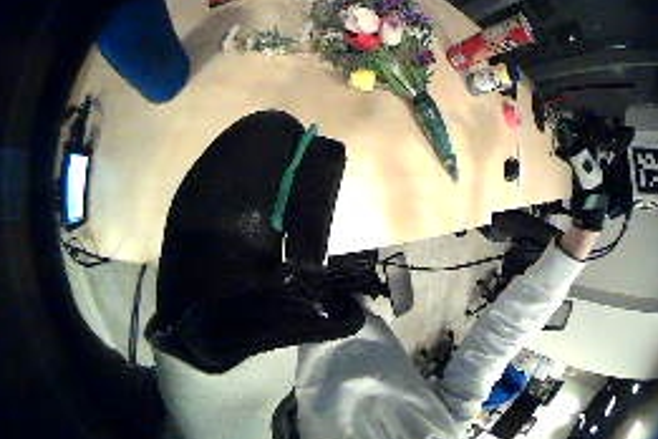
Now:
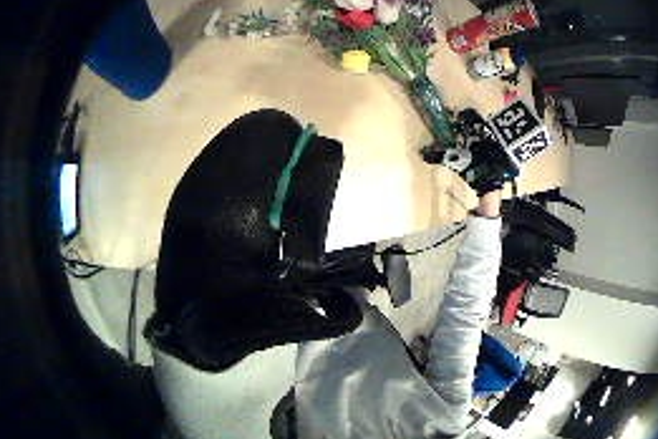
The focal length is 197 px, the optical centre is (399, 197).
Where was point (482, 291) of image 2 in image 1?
moved
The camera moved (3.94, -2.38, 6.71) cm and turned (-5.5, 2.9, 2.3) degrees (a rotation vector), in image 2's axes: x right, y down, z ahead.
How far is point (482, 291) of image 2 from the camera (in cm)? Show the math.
Match in image 1: it moved, so can't triangulate
Depth: about 32.6 cm
